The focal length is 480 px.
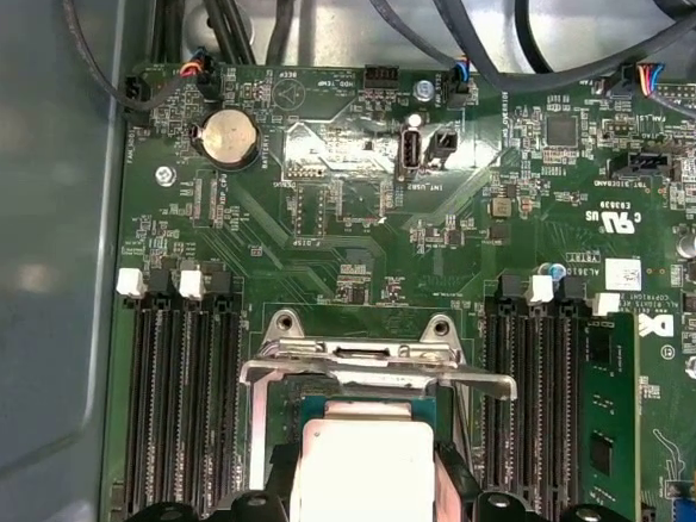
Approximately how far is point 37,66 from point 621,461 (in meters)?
0.203

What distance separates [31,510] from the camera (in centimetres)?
13.0

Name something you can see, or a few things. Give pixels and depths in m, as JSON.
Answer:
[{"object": "coin battery", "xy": [228, 138], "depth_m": 0.170}]

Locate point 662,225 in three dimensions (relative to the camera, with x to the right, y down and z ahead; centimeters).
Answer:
(11.5, -1.3, 17.4)

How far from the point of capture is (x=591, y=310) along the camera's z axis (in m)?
0.160

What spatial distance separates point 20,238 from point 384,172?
11.6 cm

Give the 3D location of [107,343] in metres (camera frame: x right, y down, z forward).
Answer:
(-0.085, 0.029, 0.164)

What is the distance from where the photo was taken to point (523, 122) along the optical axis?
0.177 meters

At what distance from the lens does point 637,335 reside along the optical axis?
5.41 inches

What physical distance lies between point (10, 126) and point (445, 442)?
15.4cm

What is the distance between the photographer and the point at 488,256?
0.566ft

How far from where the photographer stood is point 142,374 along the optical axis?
0.163 m

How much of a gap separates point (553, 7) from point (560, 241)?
0.328ft

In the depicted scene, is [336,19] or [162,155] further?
[336,19]

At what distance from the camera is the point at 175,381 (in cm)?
16.3

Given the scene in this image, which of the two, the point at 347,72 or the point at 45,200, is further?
the point at 347,72

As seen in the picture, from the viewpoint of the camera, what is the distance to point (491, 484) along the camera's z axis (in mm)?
164

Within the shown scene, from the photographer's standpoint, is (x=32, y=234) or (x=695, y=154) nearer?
(x=32, y=234)
